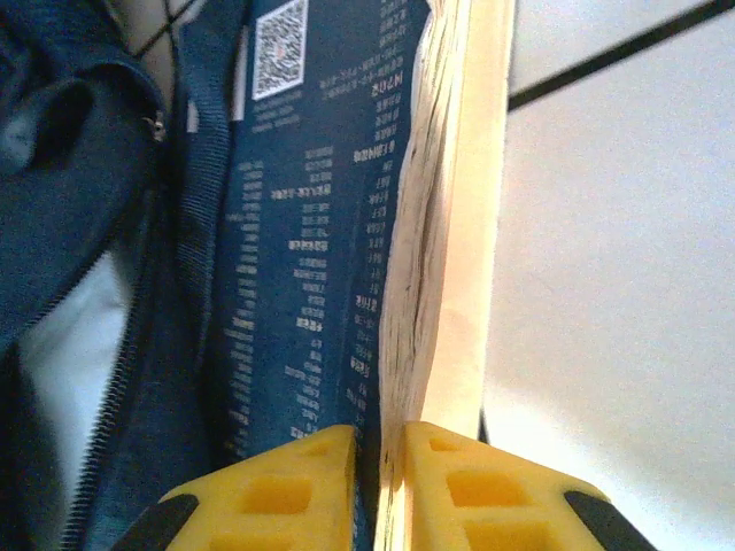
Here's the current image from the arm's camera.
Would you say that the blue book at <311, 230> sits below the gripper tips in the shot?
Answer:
No.
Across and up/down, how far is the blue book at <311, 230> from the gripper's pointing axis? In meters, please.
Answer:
Go 0.018 m to the left and 0.028 m up.
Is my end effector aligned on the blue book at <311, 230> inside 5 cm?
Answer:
yes
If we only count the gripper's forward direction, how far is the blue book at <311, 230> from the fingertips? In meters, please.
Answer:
0.051 m or so.
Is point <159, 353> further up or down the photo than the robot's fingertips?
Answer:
Point <159, 353> is further up in the photo.
